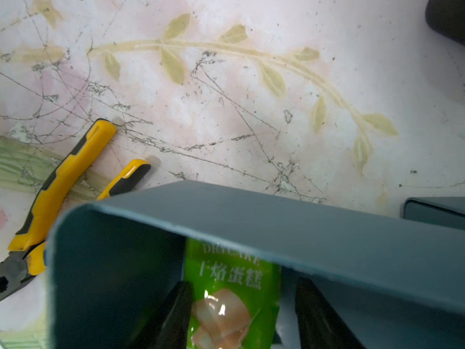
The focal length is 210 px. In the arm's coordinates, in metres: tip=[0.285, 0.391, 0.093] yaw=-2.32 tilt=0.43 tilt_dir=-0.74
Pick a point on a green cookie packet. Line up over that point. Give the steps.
Green cookie packet: at (231, 306)
Spot straight below the gripper: (243, 292)
Offset right in the image ≈ -0.005 m
Offset up in the image ≈ -0.003 m
Image right, in the arm's axes = (cos(yaw), sin(yaw)) = (cos(-2.32), sin(-2.32)) = (-0.681, -0.732)
Image up, in the arm's axes = (-sin(yaw), cos(yaw)) = (0.732, -0.681)
Move = offset right × image right + offset up × image up = -0.005 × (-0.681, -0.732) + (-0.003) × (0.732, -0.681) = (0.001, 0.006) m
New position = tip + move = (0.285, 0.391) + (0.001, 0.006) = (0.286, 0.397) m
Length of the move = √(0.001² + 0.006²) = 0.006 m
Lined up before moving (within 0.02 m)? 0.006 < 0.02, so yes
